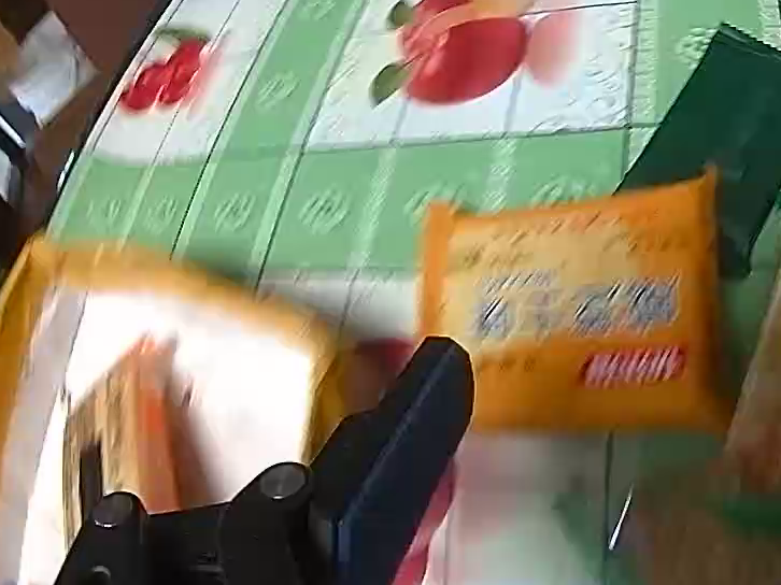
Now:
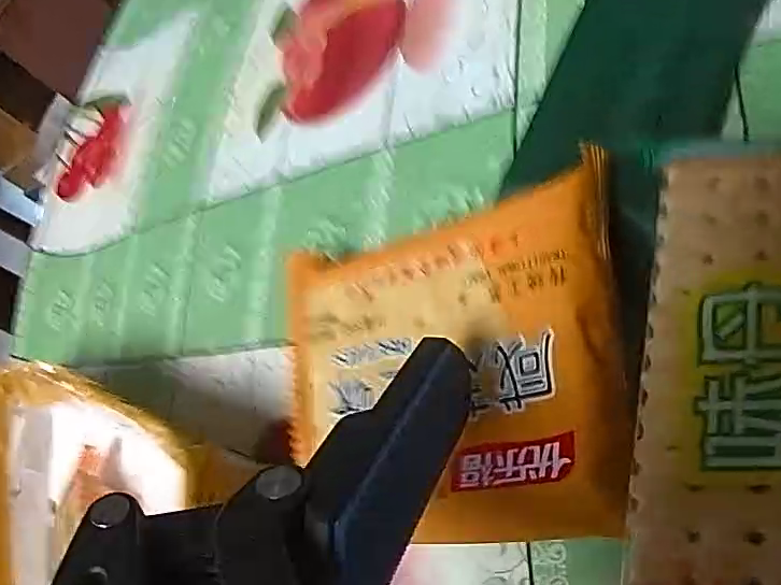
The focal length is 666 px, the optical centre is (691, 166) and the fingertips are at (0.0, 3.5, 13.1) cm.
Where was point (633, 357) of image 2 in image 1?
[727, 310]
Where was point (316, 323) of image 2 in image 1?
[457, 256]
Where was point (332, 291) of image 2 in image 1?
[477, 233]
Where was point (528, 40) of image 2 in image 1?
[640, 80]
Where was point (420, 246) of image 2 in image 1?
[565, 211]
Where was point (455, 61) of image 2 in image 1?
[574, 83]
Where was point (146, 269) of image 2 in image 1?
[227, 193]
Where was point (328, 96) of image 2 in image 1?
[448, 84]
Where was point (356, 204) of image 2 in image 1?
[473, 175]
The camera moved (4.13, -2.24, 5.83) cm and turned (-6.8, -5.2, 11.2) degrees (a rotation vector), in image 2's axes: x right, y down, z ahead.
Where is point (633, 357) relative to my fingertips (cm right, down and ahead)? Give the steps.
In image 1: (727, 310)
Lens distortion: small
Without the rotation = (727, 310) rotated by (6.8, 5.2, -11.2) degrees = (806, 215)
Parallax in x = 806 - 633 = 173 px
Pixels from centre = 806 - 691 = 115 px
Depth = (focal length · move right - pixels from centre · move ahead) / parallax = (666 · 4.13 - 115 · 5.83) / 173 = (2750.58 - 670.45) / 173 = 2080.13 / 173 = 12.0 cm
Right of the camera ≈ -1.1 cm
Down from the camera ≈ 3.6 cm
From the fingertips = (right, down, depth) - fingertips = (-1.1, 3.6, 12.0) - (0.0, 3.5, 13.1) = (-1.1, 0.1, -1.1) cm
Between the fingers? yes
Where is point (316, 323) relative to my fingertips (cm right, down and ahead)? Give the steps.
In image 1: (457, 256)
Lens distortion: too large to triangulate
Estimated depth ≈ 13.7 cm
Right of the camera ≈ -8.9 cm
Down from the camera ≈ 3.7 cm
From the fingertips = (right, down, depth) - fingertips = (-8.9, 3.7, 13.7) - (0.0, 3.5, 13.1) = (-8.9, 0.2, 0.6) cm
Between the fingers? no
